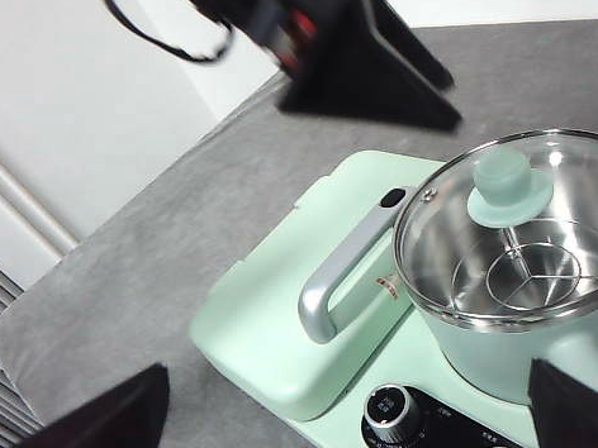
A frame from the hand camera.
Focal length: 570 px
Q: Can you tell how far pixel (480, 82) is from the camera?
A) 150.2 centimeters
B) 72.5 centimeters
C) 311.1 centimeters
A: B
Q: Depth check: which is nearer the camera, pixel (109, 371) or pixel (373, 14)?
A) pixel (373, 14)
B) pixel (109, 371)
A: A
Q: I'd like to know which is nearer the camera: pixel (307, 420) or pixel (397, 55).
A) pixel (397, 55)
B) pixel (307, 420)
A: A
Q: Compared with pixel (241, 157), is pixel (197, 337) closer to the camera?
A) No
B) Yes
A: B
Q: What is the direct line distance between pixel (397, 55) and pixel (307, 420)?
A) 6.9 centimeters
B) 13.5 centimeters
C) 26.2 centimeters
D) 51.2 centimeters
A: C
